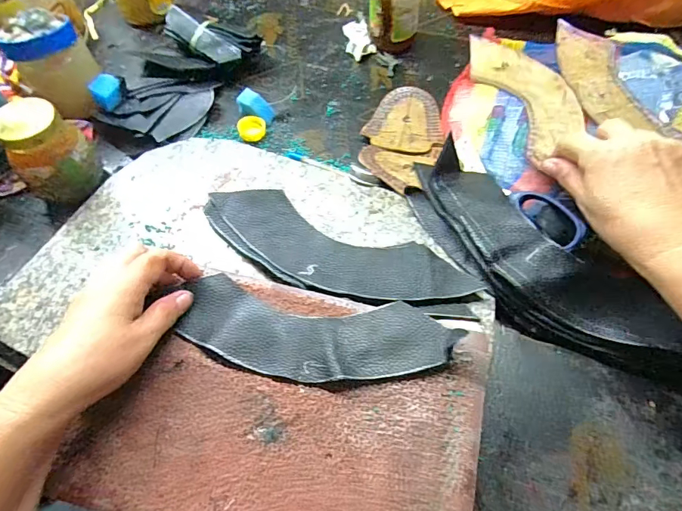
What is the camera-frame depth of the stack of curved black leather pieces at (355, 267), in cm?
37.2
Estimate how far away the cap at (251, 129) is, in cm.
49.3
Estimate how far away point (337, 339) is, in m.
0.311
